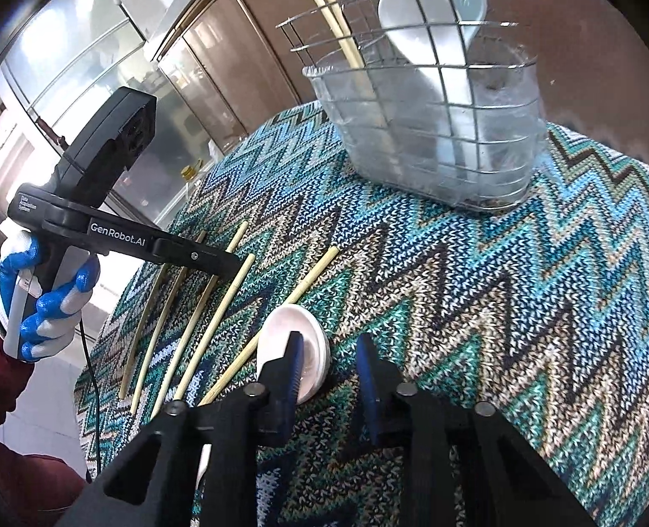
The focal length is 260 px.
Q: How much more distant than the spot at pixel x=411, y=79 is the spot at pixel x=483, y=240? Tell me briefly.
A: Something like 1.5 inches.
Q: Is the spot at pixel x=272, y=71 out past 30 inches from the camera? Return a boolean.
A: false
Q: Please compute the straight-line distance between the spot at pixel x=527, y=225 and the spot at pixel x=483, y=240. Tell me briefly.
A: 1.3 inches
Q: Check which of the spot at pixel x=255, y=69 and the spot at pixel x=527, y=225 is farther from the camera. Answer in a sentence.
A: The spot at pixel x=255, y=69 is farther.
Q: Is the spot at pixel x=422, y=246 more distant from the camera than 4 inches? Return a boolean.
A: true
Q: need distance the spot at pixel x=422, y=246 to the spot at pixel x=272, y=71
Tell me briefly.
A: 15.7 inches
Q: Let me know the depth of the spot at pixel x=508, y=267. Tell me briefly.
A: Close to 4.6 inches.
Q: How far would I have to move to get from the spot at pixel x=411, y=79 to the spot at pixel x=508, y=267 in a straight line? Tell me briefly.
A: Approximately 4.2 inches.
